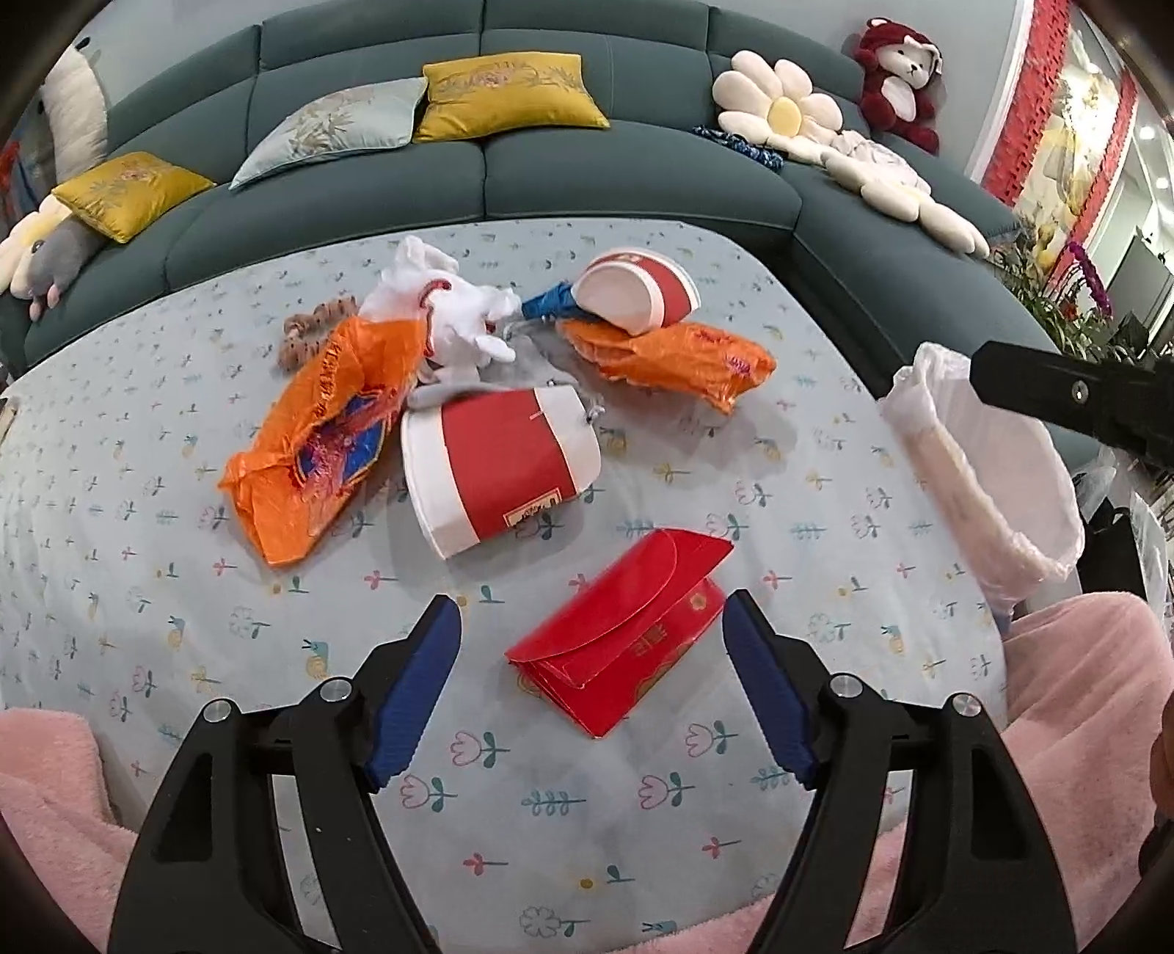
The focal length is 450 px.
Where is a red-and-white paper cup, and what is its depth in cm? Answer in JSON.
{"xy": [486, 461], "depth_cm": 19.7}
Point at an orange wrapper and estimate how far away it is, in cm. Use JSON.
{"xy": [706, 362], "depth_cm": 22.8}
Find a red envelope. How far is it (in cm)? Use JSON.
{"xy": [625, 627], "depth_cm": 16.4}
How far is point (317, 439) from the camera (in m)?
0.219
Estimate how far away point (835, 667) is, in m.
0.188
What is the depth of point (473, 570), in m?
0.203
